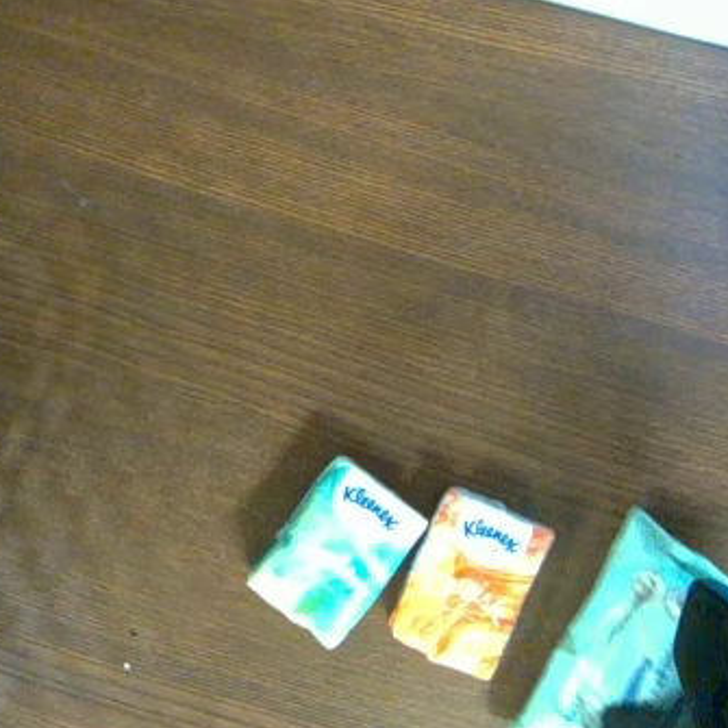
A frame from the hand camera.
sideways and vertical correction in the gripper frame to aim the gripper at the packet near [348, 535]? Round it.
To line the gripper up with the packet near [348, 535] in its own frame, it should move 1 cm to the right and 14 cm down.
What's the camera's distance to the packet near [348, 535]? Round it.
Relative to the camera, the packet near [348, 535] sits at a depth of 33 cm.
